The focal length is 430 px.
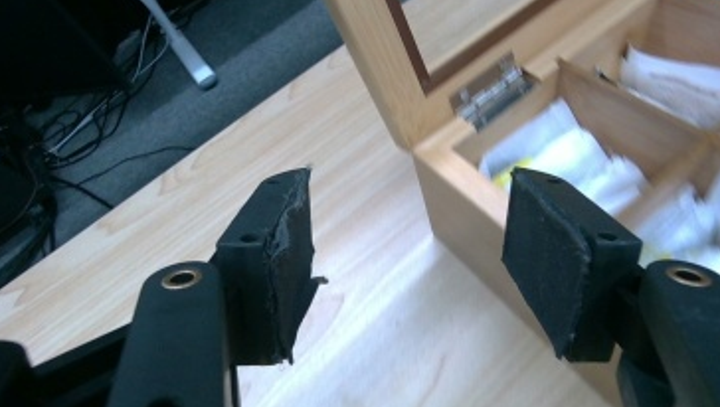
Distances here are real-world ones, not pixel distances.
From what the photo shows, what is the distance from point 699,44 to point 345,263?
0.210m

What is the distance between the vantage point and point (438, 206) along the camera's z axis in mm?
204

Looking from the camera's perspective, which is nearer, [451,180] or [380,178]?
[451,180]

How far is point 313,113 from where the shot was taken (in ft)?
1.082

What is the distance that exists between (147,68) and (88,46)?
39.8cm

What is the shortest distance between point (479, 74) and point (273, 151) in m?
0.174

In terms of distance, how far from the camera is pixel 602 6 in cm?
20.3

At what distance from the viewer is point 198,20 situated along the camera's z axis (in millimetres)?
1839

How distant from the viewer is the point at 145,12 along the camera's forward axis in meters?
1.776

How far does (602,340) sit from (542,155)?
132mm

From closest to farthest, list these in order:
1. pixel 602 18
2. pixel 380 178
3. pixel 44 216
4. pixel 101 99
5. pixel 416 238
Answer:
pixel 602 18 → pixel 416 238 → pixel 380 178 → pixel 44 216 → pixel 101 99

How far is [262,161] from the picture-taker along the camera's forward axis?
0.317m

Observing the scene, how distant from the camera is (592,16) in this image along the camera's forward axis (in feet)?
0.660

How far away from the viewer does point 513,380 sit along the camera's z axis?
190mm

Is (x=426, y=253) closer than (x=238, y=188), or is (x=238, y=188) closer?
(x=426, y=253)

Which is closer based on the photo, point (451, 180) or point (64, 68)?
point (451, 180)

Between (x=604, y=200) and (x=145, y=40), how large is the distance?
6.390ft

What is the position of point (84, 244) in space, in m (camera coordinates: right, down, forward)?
(-0.199, 0.030, 0.318)

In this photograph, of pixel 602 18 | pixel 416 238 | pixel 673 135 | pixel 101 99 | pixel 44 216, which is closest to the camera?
pixel 673 135

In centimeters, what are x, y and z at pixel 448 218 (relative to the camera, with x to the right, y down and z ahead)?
(4.2, 0.7, 20.2)

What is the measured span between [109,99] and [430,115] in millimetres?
1796

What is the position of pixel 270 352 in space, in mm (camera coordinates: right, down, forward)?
(-17, 29, 84)

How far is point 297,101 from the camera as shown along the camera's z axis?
0.342 metres
